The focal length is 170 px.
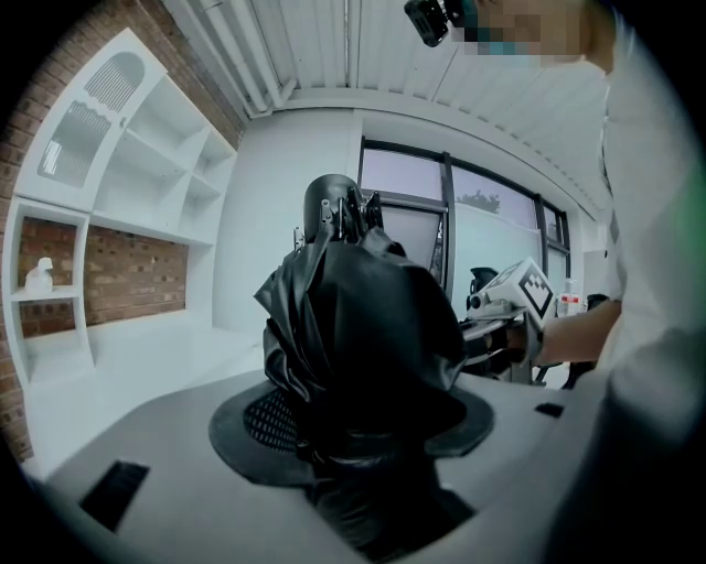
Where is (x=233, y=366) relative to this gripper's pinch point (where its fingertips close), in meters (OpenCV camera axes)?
(-0.600, 0.363, 0.553)

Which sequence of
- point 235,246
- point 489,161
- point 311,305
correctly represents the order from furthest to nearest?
point 489,161 > point 235,246 > point 311,305

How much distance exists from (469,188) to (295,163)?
186.8 cm

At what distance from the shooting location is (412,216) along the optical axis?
1594mm

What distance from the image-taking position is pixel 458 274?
1.50 meters

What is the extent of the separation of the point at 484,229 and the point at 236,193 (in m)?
2.52

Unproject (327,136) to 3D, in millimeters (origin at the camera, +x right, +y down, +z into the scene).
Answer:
(-235, -1306, 1189)

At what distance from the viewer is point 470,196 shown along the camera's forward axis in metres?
1.54

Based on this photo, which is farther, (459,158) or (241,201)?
(459,158)

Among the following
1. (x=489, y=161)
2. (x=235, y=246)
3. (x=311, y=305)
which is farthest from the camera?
(x=489, y=161)

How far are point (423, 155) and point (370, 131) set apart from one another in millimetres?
640

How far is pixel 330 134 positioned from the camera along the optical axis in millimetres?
1190

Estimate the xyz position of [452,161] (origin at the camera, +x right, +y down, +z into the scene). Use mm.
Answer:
(1163, -1421, 1523)

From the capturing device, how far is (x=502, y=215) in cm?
156.1

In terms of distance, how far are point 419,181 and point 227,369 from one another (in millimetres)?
2154

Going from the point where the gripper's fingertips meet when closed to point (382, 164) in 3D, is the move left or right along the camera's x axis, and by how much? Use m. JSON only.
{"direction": "right", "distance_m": 0.290}

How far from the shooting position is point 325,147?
1189 millimetres

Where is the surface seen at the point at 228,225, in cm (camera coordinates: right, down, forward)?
(-104.0, -47.7, 115.9)

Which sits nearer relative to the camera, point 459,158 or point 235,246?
point 235,246

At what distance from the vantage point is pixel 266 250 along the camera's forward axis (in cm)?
116.9

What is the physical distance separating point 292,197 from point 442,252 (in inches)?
56.96

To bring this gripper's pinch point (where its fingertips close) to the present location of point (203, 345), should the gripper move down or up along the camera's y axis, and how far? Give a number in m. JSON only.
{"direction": "down", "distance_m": 0.250}

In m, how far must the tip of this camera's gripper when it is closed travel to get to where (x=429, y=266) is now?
1.75

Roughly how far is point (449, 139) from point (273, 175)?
5.961 feet

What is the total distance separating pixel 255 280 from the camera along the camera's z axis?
1164 millimetres

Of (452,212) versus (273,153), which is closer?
(273,153)

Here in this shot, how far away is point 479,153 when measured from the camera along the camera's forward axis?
1.35 metres
